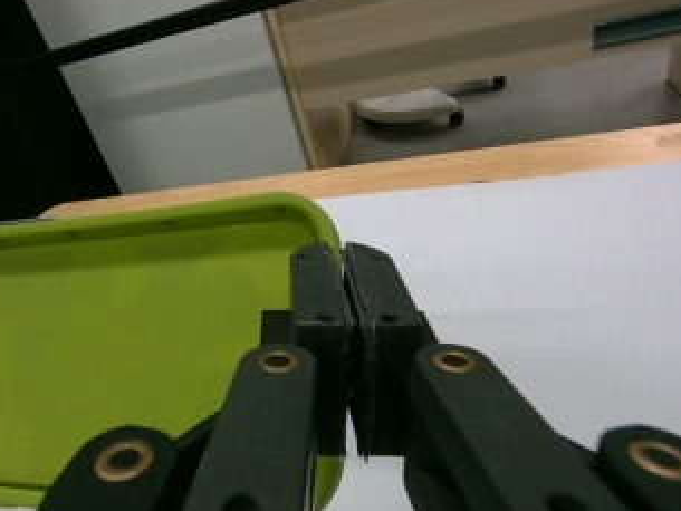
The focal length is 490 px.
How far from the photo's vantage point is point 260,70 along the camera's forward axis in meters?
1.413

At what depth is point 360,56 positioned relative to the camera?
1.384 metres

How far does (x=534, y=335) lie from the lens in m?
0.264

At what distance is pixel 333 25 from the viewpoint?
52.56 inches

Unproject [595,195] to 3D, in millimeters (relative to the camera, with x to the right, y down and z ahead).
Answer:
(171, -41, 345)

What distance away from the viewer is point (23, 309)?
0.454ft

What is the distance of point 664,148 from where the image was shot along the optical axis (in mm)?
402

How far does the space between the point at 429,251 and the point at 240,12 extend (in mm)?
917

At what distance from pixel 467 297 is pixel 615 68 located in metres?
2.041

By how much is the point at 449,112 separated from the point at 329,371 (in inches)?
75.35

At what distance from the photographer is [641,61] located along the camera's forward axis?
1927 millimetres

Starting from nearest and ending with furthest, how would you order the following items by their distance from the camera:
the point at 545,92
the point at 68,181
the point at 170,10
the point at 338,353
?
the point at 338,353
the point at 170,10
the point at 68,181
the point at 545,92

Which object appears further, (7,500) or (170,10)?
(170,10)

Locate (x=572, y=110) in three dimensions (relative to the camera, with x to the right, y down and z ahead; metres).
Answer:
(0.804, -0.507, 1.771)

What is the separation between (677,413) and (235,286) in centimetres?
20.1

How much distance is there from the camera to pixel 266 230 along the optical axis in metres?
0.131

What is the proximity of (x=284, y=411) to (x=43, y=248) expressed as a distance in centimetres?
12.8

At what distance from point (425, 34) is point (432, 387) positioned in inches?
55.61

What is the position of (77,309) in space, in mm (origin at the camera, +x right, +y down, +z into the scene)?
(-77, 16, 134)

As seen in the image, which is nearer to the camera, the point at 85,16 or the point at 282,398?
the point at 282,398

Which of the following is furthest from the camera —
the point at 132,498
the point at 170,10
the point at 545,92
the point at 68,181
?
the point at 545,92

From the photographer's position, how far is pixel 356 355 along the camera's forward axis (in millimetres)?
82

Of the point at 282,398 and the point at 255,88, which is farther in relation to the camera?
the point at 255,88
